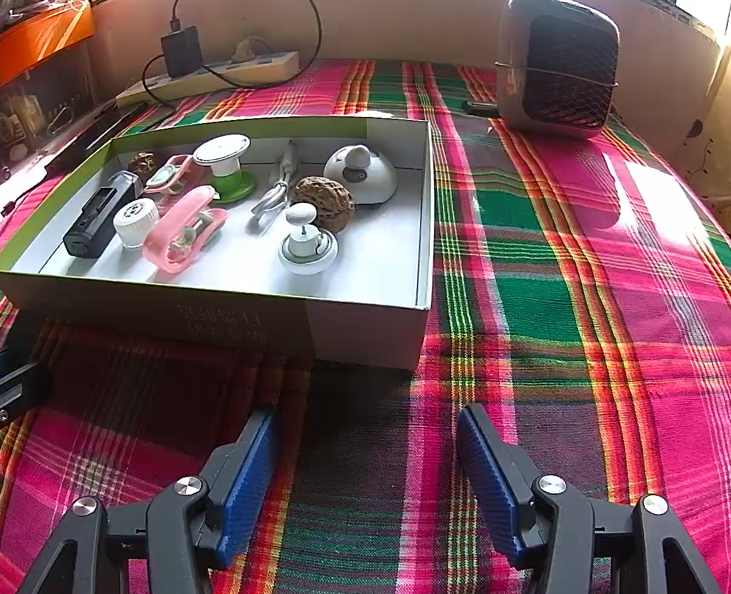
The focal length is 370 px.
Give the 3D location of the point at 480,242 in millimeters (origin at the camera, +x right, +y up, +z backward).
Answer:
(60, 29, -186)

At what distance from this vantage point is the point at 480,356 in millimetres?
140

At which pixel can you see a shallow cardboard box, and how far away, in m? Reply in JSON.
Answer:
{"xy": [260, 319], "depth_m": 0.122}

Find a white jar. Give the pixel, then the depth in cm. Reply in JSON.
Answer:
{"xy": [136, 223], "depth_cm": 17.3}

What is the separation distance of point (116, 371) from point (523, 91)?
1.103 feet

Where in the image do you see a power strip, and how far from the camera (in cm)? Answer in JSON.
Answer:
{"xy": [207, 79], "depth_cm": 38.0}

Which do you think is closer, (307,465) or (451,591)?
(451,591)

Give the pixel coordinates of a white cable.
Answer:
[274, 185]

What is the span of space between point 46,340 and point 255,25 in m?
0.514

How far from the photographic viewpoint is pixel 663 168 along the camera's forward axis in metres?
0.287

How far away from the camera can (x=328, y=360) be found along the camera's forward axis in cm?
13.8

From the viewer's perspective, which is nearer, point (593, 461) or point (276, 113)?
point (593, 461)

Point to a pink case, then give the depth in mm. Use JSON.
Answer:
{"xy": [183, 233], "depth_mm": 167}

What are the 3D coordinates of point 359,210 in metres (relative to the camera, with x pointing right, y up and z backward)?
(-0.003, 0.047, -0.199)

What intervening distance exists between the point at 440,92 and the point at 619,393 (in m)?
0.350

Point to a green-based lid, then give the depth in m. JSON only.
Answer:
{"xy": [226, 167], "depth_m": 0.194}

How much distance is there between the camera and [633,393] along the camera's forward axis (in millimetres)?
126

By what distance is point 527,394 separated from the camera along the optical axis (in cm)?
12.9

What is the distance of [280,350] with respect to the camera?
13.6 centimetres

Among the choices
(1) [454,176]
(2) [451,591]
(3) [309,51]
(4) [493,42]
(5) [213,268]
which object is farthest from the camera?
(3) [309,51]

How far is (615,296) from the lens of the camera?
162mm

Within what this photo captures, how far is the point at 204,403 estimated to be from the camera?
0.127 metres

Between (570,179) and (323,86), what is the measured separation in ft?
0.910
